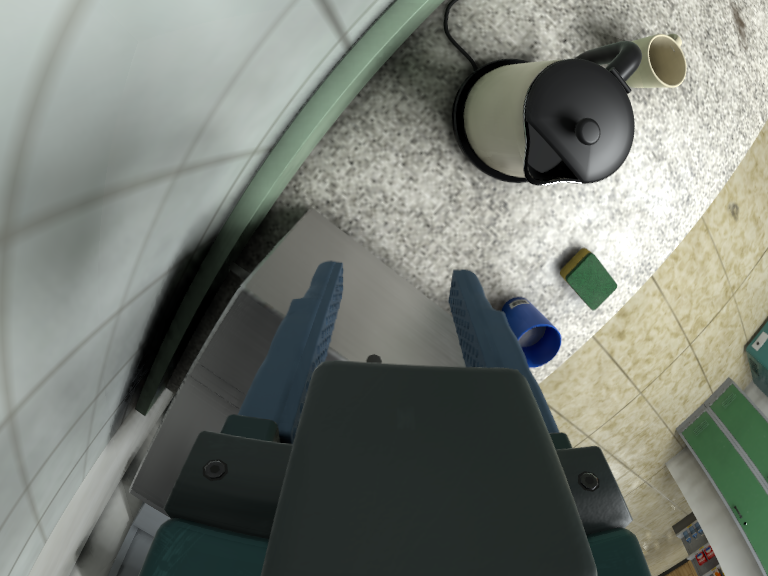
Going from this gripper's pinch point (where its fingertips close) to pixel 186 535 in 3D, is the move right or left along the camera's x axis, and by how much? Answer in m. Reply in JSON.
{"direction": "left", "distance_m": 0.036}

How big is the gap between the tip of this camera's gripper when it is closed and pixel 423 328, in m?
0.30

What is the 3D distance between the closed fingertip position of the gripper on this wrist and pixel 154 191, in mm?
168

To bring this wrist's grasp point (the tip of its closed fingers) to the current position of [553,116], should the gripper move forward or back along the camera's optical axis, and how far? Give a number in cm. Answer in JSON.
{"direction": "forward", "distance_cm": 9.7}

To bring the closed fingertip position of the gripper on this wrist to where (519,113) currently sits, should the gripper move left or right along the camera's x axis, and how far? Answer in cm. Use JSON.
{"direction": "right", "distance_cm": 11.6}

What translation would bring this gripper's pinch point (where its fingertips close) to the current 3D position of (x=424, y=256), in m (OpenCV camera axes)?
(0.057, -0.046, 0.390)

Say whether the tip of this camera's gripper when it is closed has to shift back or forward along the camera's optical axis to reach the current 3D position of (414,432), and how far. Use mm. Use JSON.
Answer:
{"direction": "back", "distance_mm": 130}

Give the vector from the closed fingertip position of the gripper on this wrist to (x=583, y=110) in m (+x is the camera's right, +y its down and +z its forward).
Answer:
(0.169, -0.153, 0.091)

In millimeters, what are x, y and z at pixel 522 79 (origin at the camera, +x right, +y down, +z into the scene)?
(130, -195, 285)

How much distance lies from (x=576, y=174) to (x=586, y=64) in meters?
0.10

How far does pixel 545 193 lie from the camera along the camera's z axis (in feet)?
1.67

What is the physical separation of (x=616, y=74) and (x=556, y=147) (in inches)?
3.96

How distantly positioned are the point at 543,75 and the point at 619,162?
110 mm

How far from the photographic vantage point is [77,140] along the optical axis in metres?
0.10

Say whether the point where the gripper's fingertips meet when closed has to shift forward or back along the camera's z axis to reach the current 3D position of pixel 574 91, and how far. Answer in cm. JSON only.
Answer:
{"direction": "forward", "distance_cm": 8.5}

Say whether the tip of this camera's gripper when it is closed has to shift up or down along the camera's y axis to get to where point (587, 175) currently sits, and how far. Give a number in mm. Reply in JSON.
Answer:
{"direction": "up", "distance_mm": 101}

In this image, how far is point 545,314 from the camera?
59.8 cm

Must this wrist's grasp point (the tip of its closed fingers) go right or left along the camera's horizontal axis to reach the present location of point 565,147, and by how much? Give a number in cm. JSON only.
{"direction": "right", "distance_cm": 15.4}

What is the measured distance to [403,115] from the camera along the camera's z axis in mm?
470

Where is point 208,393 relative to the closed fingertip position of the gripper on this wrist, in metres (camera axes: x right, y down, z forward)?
(-0.176, 0.105, 0.145)
